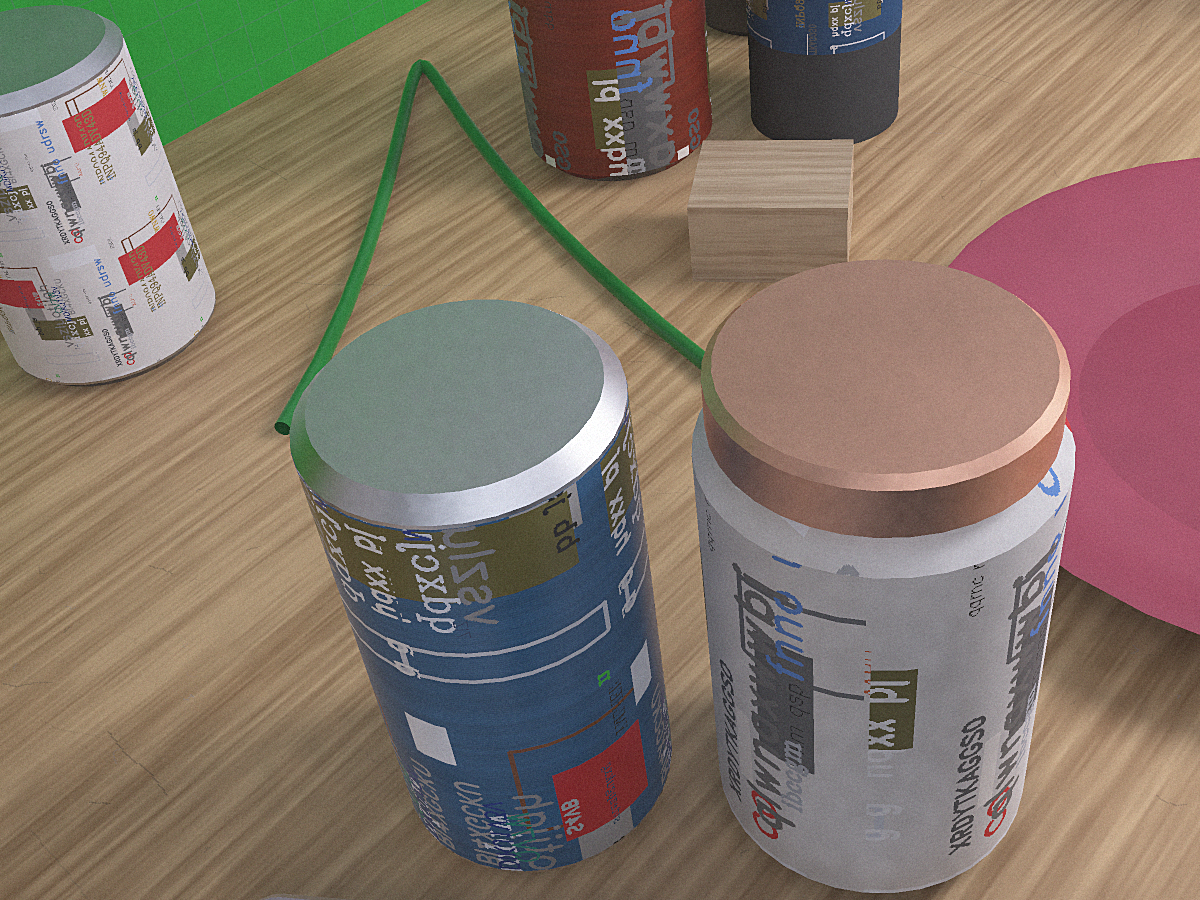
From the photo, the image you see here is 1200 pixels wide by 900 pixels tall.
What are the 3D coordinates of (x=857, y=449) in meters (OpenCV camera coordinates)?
(0.043, 0.000, 0.233)

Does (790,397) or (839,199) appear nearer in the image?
(790,397)

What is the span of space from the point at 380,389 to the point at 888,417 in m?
0.097

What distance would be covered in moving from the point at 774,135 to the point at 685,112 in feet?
0.143

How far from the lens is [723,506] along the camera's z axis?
0.253 m

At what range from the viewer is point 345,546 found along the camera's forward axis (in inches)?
10.21

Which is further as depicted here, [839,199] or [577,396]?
[839,199]

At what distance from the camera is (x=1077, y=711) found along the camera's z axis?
34.2 centimetres

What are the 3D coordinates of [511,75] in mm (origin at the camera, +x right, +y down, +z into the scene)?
(-40, -169, 627)

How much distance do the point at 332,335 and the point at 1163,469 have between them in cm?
27.3

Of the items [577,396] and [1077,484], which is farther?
[1077,484]

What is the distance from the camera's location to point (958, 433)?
23.3 cm

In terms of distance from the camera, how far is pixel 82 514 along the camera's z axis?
1.433 feet

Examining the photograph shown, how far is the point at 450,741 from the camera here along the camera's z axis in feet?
0.951

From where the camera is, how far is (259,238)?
1.796 ft

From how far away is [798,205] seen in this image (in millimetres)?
467

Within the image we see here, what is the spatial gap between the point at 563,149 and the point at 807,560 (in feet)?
1.094

